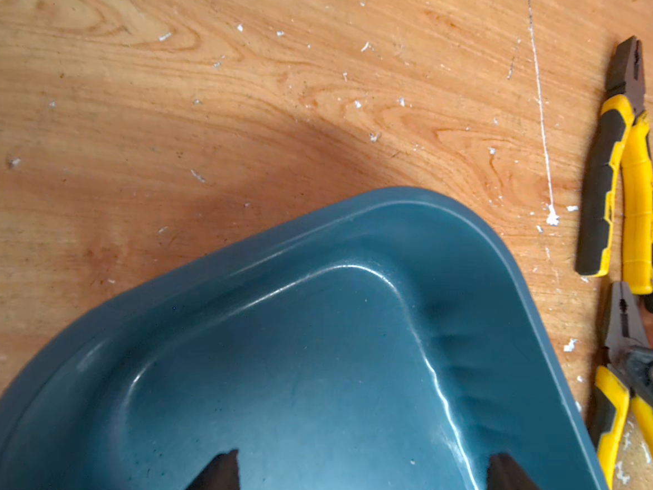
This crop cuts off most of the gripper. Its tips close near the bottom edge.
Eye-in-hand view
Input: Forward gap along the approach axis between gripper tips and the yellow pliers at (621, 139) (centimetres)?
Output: Roughly 19.5 centimetres
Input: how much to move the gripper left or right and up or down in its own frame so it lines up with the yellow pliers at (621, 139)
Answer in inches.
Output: Right by 7.0 inches / up by 1.6 inches
